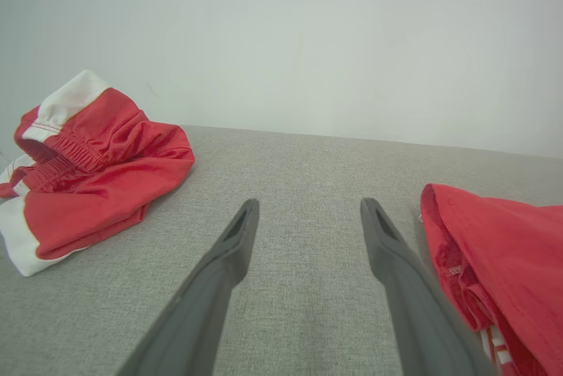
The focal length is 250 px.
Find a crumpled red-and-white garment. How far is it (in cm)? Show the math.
Location: (98, 172)
Endpoints: (33, 109), (122, 230)
Apparent size = √((122 - 33)² + (230 - 109)²) = 150 px
Real size ≈ 12.8 cm
Depth = focal length · real size / apparent size = 250 · 12.8 / 150 = 21.3 cm
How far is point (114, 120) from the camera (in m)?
0.24
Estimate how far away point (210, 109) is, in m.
0.58
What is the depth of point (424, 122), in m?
0.60
